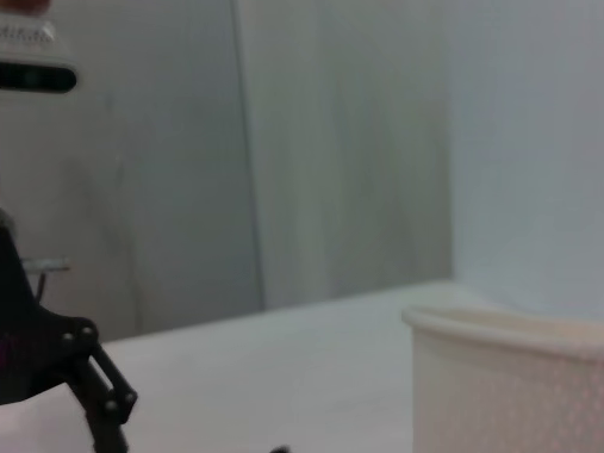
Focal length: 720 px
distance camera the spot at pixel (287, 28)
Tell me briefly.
Depth: 1.55 meters.
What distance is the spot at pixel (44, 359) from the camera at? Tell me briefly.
Around 0.35 meters.
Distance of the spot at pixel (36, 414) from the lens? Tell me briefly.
Somewhere near 0.60 meters.
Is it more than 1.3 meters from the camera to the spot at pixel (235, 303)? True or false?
true
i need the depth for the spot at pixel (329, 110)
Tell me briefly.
Around 1.43 meters.
